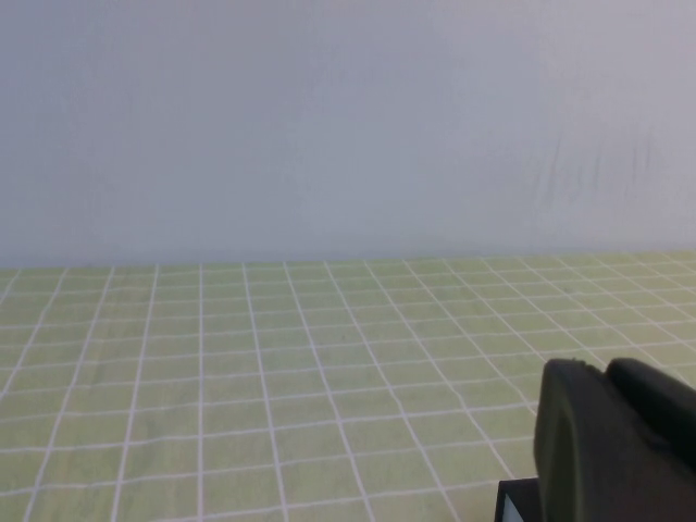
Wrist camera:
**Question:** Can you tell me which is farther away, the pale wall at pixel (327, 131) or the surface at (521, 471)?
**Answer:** The pale wall at pixel (327, 131)

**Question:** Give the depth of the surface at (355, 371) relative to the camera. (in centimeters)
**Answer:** 53.0cm

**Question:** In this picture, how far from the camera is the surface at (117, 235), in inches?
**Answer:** 27.9in

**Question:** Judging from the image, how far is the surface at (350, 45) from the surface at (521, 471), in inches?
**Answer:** 17.7in

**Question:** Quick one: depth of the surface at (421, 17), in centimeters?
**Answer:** 67.5cm

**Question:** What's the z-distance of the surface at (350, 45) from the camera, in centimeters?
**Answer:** 67.1cm

